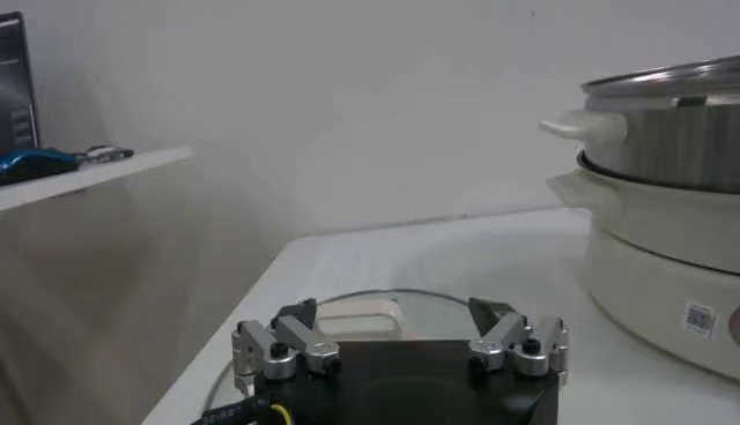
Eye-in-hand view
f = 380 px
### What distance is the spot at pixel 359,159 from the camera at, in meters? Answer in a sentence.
The spot at pixel 359,159 appears at a camera distance of 0.691 meters.

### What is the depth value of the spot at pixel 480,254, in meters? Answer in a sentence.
From the viewpoint of this photo, the spot at pixel 480,254 is 0.549 meters away.

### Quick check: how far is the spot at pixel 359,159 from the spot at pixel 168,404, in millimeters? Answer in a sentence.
Going straight from the spot at pixel 359,159 to the spot at pixel 168,404 covers 470 millimeters.

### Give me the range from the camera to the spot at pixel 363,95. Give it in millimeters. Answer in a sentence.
The spot at pixel 363,95 appears at a camera distance of 656 millimeters.

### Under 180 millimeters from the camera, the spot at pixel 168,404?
Nope

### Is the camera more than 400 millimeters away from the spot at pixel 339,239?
Yep

